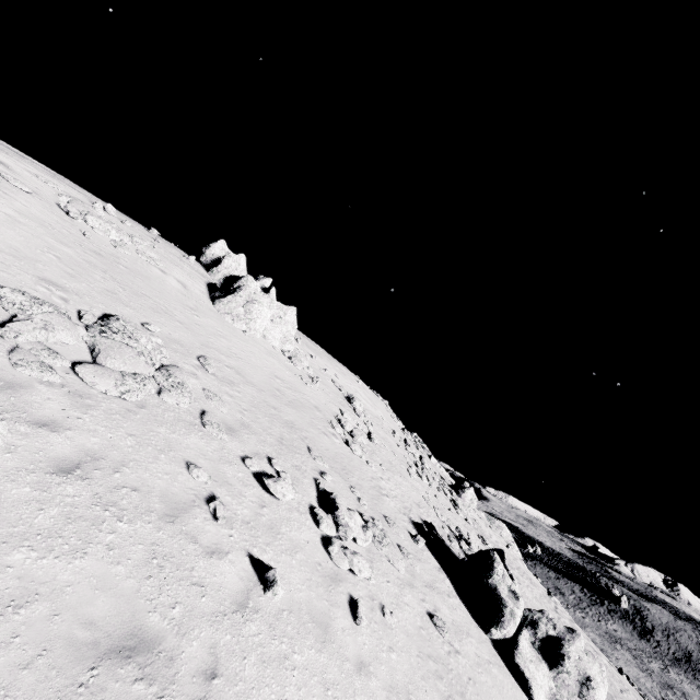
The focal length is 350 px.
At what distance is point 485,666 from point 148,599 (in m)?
11.8

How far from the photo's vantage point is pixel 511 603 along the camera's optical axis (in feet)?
47.3

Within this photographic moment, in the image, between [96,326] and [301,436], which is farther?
[301,436]

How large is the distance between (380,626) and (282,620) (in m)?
3.60

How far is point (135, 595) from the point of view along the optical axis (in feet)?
18.4

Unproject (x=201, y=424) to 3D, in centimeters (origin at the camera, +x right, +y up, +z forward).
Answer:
(-451, -228, 1065)

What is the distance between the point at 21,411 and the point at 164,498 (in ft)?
10.4

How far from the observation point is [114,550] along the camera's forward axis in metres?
5.93

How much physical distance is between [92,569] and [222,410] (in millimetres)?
6711

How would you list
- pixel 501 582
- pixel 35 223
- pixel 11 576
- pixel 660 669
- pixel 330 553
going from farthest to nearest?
pixel 660 669 → pixel 501 582 → pixel 35 223 → pixel 330 553 → pixel 11 576

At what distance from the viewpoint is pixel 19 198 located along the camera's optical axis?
1405cm

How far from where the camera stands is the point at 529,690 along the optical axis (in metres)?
12.2

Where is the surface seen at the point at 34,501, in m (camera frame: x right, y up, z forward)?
(-5.09, -2.44, 5.64)

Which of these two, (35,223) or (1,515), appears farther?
(35,223)

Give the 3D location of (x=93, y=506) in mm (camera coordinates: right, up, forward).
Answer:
(-4586, -2806, 6258)

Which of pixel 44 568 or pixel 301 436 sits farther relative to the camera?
pixel 301 436

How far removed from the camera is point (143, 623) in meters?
5.39

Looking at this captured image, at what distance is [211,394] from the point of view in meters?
12.2

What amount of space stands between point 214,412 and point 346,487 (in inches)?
260

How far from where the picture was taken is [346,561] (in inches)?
403

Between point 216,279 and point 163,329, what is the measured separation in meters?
12.7

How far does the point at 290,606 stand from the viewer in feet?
25.2

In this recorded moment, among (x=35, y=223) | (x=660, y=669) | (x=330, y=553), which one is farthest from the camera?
(x=660, y=669)
